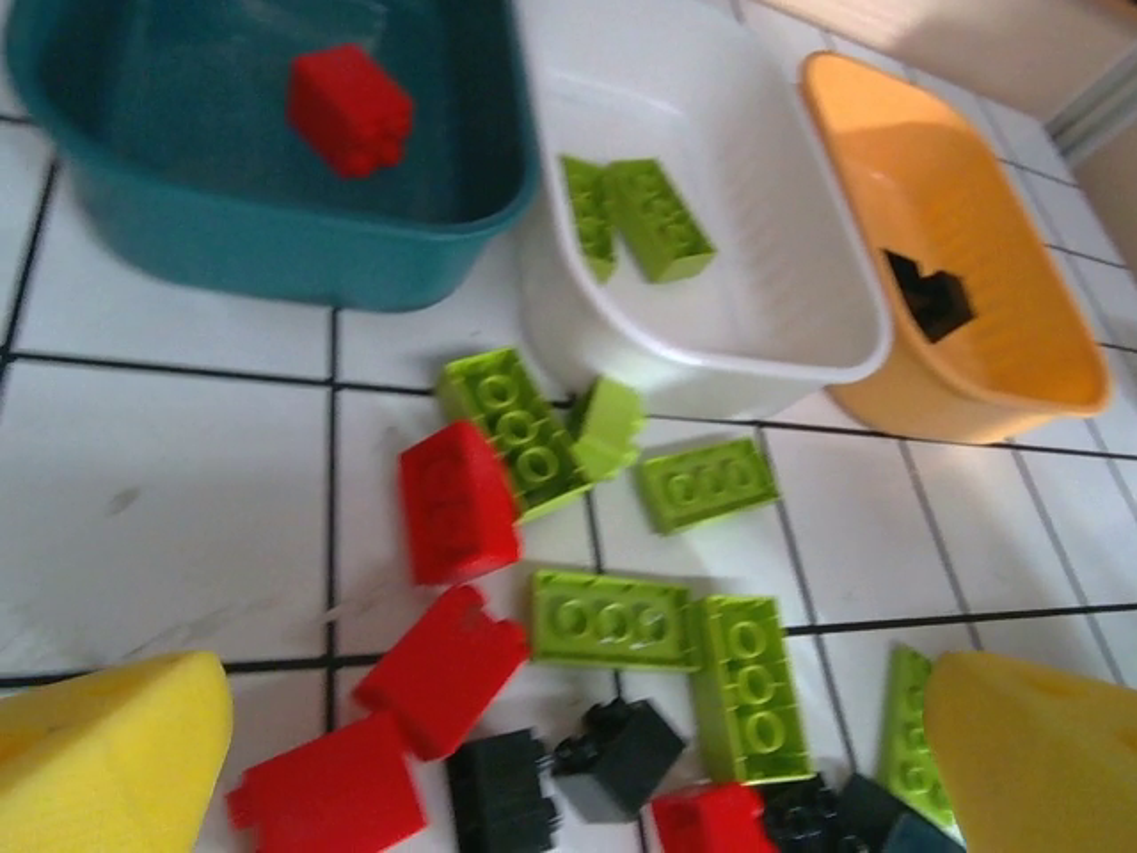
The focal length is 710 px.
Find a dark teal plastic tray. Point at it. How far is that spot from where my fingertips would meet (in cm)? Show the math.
Where the fingertips would meet: at (575, 686), depth ≈ 9.4 cm
Dark teal plastic tray: at (160, 96), depth ≈ 28.3 cm
Forward = object depth − fingertip depth = 28.3 − 9.4 = 18.9 cm
Right of the fingertips ≈ -16.6 cm
Down from the fingertips ≈ -17.0 cm
Total distance = √(forward² + right² + down²) = √(18.9² + (-16.6)² + (-17.0)²) = 30.4 cm
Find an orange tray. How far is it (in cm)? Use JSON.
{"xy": [930, 194], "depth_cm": 48.6}
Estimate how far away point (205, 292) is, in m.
0.256
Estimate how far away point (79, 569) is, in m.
0.201
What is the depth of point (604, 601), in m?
0.256
